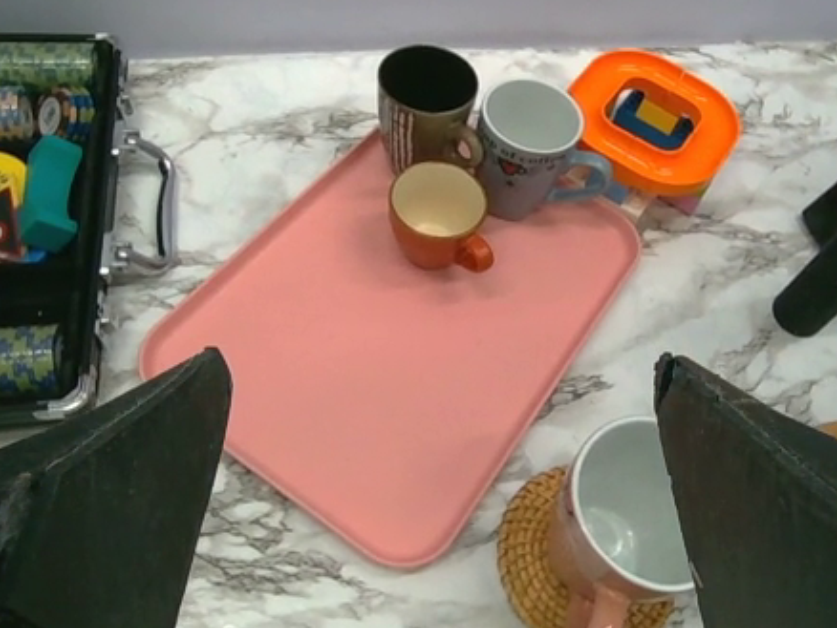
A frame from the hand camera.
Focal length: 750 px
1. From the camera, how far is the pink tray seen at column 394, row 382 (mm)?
~470 millimetres
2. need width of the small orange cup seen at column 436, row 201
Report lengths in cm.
~6.0 centimetres
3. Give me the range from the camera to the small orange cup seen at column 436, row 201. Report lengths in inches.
~19.2 inches
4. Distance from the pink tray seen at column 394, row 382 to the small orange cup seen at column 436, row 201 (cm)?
~12.0 centimetres
